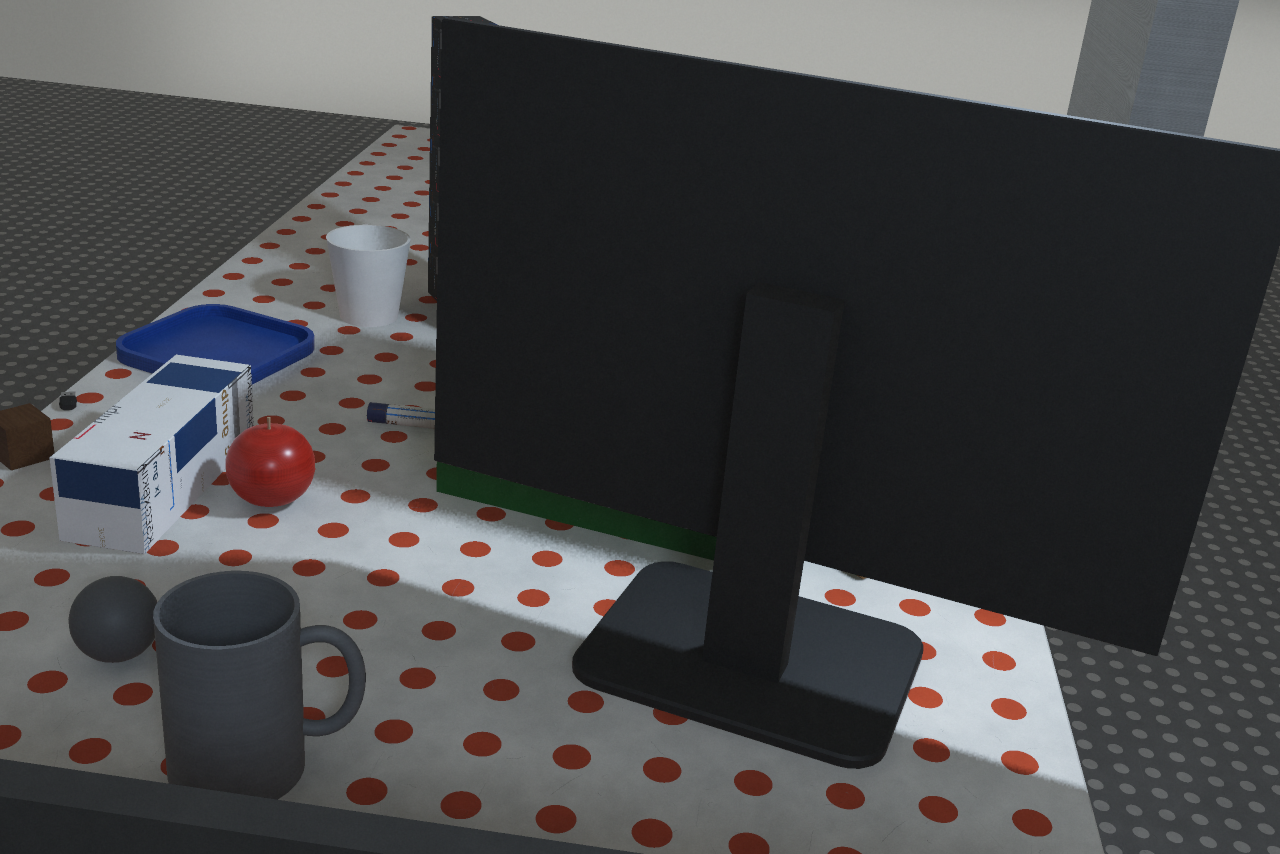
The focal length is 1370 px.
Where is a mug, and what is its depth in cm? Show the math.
Pixel: (241, 687)
Edge pixels: (160, 693), (365, 675)
Apparent span = √((365 − 160)² + (693 − 675)²) = 206 px
Real span ≈ 11.4 cm
Distance = focal length × real span ÷ apparent span = 1370 × 11.4 ÷ 206 = 75.8 cm
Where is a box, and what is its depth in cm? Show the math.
Pixel: (150, 454)
Edge pixels: (116, 404), (194, 500)
Apparent span = √((194 − 116)² + (500 − 404)²) = 124 px
Real span ≈ 9.6 cm
Distance = focal length × real span ÷ apparent span = 1370 × 9.6 ÷ 124 = 106.1 cm
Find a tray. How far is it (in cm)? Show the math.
Pixel: (217, 340)
Edge pixels: (128, 333), (312, 351)
Apparent span = √((312 − 128)² + (351 − 333)²) = 185 px
Real span ≈ 18.2 cm
Distance = focal length × real span ÷ apparent span = 1370 × 18.2 ÷ 185 = 134.8 cm
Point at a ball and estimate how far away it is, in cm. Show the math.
Pixel: (113, 619)
Edge pixels: (109, 662), (114, 576)
Apparent span = √((114 − 109)² + (662 − 576)²) = 86 px
Real span ≈ 5.5 cm
Distance = focal length × real span ÷ apparent span = 1370 × 5.5 ÷ 86 = 87.6 cm
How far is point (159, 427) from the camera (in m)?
1.056
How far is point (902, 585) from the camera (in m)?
0.893
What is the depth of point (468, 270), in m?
0.926
